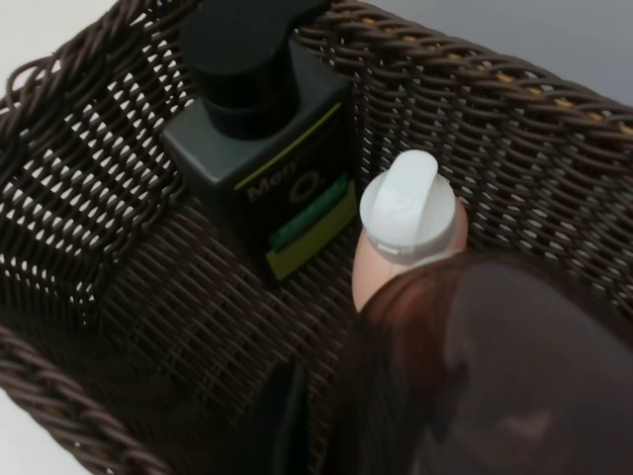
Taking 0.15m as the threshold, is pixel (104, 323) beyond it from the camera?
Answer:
Yes
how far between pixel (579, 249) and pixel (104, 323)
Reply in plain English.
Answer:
Pixel (579, 249) and pixel (104, 323) sit about 0.242m from each other.
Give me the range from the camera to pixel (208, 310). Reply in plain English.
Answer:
The estimated depth of pixel (208, 310) from the camera is 0.315m.
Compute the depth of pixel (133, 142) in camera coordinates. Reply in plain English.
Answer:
The camera sees pixel (133, 142) at a depth of 0.315m.
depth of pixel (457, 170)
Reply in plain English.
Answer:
From the lens, pixel (457, 170) is about 0.307m away.
